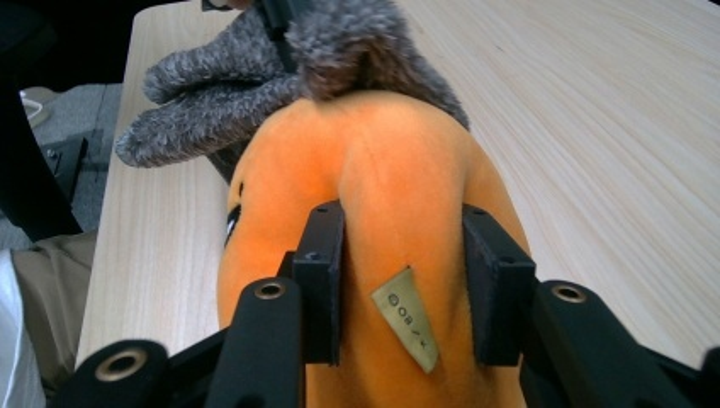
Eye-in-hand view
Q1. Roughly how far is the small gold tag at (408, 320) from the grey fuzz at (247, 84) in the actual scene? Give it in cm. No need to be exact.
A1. roughly 11 cm

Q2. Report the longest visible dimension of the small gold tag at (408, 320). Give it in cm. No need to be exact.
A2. roughly 2 cm

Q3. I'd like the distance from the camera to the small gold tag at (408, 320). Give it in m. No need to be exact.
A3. roughly 0.08 m

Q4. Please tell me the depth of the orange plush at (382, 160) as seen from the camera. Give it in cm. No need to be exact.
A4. roughly 9 cm

